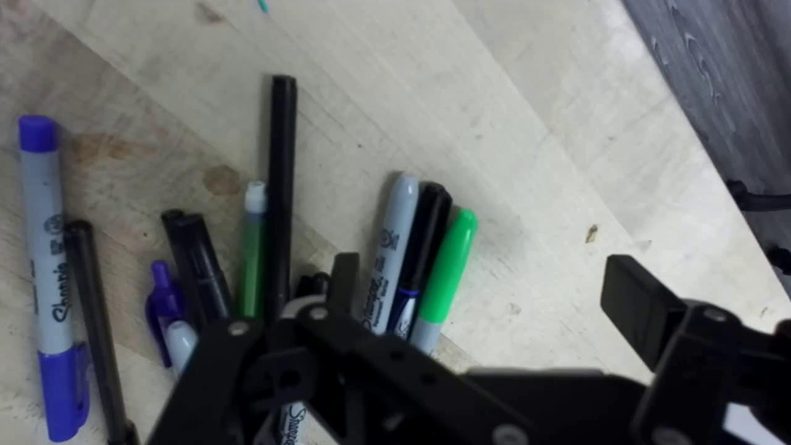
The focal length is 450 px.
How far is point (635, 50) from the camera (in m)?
0.165
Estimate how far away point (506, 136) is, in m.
0.172
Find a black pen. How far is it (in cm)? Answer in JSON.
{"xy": [281, 186], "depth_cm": 15.9}
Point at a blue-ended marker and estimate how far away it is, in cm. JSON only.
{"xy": [48, 260], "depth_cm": 15.6}
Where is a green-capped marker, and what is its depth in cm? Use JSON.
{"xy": [449, 262], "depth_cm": 17.9}
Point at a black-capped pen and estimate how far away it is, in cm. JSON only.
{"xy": [423, 235], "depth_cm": 17.6}
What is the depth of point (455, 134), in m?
0.169
